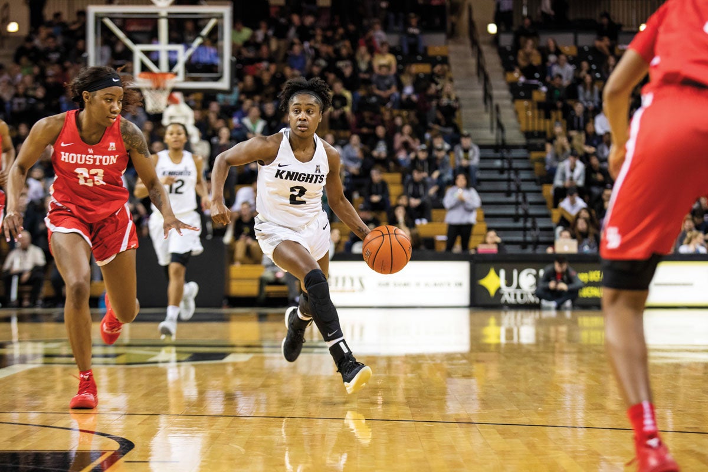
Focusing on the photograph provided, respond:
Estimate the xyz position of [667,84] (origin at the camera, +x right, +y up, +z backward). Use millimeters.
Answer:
(1088, 525, -2828)

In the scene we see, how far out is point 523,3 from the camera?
24.1 meters

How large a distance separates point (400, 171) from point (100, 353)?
1012 cm

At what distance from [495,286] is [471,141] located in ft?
17.0

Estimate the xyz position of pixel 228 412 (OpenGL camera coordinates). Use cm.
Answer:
(-69, -97, -450)

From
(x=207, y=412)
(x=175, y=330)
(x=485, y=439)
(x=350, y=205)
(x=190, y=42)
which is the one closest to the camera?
(x=485, y=439)

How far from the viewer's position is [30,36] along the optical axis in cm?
1931

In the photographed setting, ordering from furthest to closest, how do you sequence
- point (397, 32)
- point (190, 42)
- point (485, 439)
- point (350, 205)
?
point (397, 32)
point (190, 42)
point (350, 205)
point (485, 439)

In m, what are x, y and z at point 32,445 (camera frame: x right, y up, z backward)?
(-1.45, -0.94, -3.67)

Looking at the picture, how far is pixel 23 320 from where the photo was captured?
10.9 meters

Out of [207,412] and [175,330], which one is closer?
[207,412]

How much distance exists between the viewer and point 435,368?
6312 millimetres

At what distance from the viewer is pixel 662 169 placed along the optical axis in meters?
2.72

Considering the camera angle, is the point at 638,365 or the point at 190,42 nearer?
the point at 638,365

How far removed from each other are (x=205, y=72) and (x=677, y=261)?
8.38m

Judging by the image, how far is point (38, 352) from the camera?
728cm

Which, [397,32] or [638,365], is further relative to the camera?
[397,32]

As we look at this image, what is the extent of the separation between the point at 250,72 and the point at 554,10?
9717 millimetres

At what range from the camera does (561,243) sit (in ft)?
45.5

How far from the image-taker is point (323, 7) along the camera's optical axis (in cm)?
2245

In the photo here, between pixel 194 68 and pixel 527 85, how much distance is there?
9.84m

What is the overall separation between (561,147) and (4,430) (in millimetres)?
14466

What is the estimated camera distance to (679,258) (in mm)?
13461
